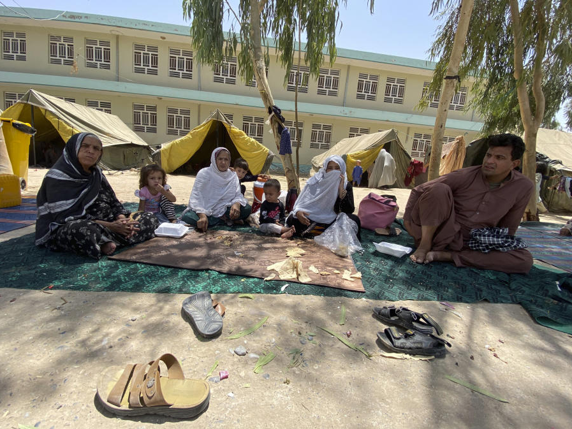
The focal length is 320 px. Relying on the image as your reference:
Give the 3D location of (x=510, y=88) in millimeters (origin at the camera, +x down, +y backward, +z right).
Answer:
(-2353, -6067, 4178)

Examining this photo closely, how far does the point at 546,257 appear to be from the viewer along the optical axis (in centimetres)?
389

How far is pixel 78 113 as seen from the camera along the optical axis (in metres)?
10.1

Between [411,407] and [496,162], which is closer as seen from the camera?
[411,407]

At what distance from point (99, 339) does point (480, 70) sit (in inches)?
295

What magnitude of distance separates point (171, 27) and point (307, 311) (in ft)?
50.0

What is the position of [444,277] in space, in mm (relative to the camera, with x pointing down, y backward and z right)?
(570, -2927, 1431)

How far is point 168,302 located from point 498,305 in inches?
97.8

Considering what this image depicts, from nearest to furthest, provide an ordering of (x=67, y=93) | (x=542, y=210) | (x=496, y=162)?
(x=496, y=162) → (x=542, y=210) → (x=67, y=93)

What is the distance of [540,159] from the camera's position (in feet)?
30.3

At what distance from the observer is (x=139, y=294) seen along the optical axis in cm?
225

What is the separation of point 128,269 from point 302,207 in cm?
205

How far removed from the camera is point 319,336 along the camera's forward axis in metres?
1.91

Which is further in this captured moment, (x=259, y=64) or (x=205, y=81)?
(x=205, y=81)

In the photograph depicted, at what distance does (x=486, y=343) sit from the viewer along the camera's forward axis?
201cm

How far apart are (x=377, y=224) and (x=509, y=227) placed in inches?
60.9

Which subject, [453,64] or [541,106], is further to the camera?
[541,106]

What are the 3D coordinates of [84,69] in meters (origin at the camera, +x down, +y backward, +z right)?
(-6.54, -14.26, -9.07)

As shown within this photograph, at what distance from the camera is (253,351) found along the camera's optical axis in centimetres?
173

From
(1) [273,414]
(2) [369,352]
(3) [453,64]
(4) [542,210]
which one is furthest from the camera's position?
(4) [542,210]

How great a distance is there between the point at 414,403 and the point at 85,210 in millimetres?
3059

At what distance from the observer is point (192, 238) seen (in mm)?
3582

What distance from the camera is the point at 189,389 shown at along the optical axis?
4.55ft
